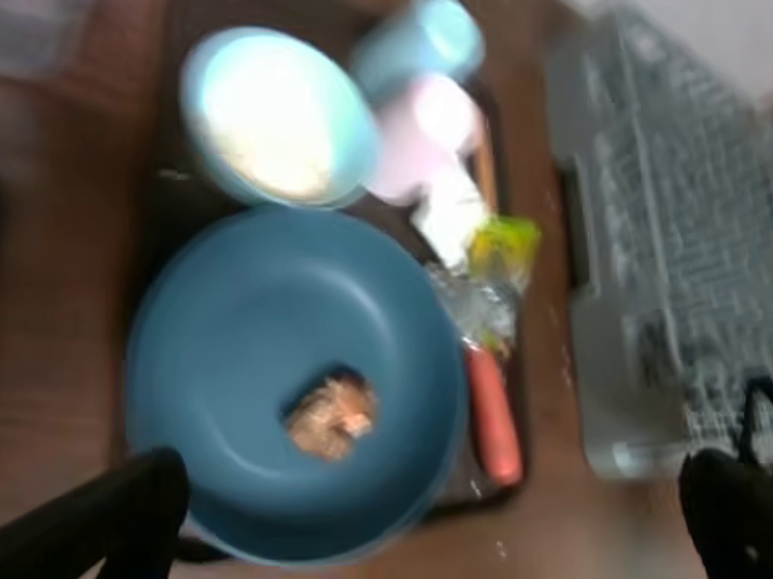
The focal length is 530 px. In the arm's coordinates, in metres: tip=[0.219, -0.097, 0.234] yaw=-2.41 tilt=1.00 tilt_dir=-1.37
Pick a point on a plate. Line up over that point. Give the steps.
Plate: at (242, 322)
Going straight down, the gripper lands at: (147, 474)
Gap right in the picture ≈ 0.035 m
Gap up in the picture ≈ 0.090 m
Picture right, in the arm's axes = (cos(yaw), sin(yaw)) = (cos(-2.41), sin(-2.41)) = (-0.744, -0.668)
Picture up, in the arm's axes = (-sin(yaw), cos(yaw)) = (0.668, -0.744)
Move = gap right * picture right + gap up * picture up = 0.035 * (-0.744, -0.668) + 0.090 * (0.668, -0.744) = (0.034, -0.090) m
Goal = tip + move = (0.219, -0.097) + (0.034, -0.090) = (0.253, -0.187) m
Length of the move = sqrt(0.034^2 + (-0.090)^2) = 0.096 m
Lined up to begin with (within 0.02 m)? 0.096 >= 0.02, so no
